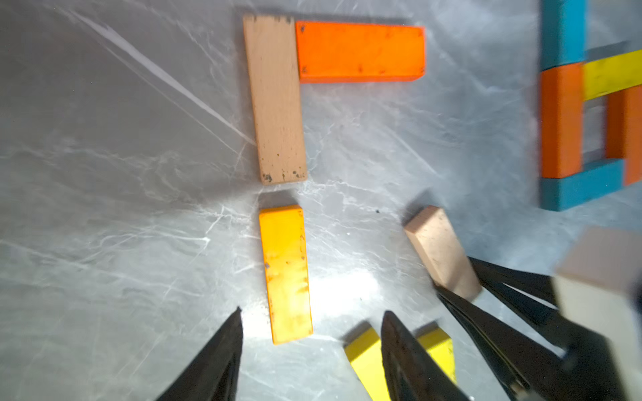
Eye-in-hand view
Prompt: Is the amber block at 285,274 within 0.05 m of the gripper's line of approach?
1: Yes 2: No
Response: 1

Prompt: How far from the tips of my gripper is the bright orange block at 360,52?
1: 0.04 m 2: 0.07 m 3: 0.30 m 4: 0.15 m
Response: 4

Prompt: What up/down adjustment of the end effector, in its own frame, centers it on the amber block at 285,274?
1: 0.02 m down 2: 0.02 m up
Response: 1

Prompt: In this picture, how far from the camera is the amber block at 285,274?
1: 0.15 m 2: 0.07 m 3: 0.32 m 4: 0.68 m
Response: 1

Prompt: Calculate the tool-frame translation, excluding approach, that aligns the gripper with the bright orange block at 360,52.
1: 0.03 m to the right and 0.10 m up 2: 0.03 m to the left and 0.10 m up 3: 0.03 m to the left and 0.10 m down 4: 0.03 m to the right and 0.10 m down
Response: 1

